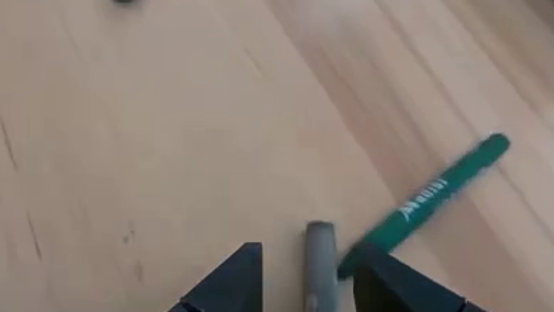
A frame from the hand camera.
As seen in the photo, from the gripper the green stick at (423, 201) is off to the right.
If the grey pen at (319, 297) were picked up and set down at the green stick at (423, 201), it would have traveled across the image to the right.
Along the image's vertical axis, the green stick at (423, 201) is displaced from the grey pen at (319, 297) in this direction: up.
